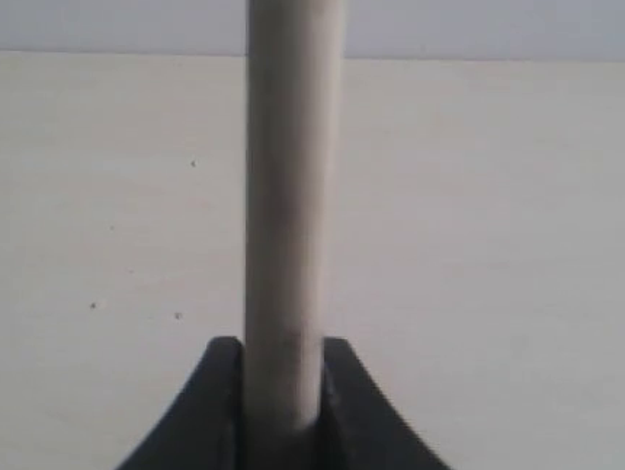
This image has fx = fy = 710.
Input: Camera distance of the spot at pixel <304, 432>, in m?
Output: 0.095 m
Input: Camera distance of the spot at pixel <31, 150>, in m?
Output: 0.396 m
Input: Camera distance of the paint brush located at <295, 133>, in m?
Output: 0.077 m
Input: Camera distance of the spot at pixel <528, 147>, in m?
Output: 0.445 m
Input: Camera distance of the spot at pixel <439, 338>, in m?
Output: 0.324 m
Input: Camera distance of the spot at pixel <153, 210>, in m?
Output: 0.369 m
